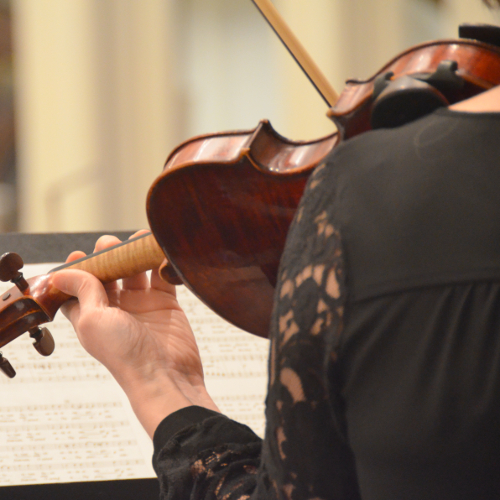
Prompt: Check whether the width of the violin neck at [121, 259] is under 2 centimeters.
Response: no

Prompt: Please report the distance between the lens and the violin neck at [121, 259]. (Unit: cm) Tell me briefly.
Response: That's 86.5 centimeters.

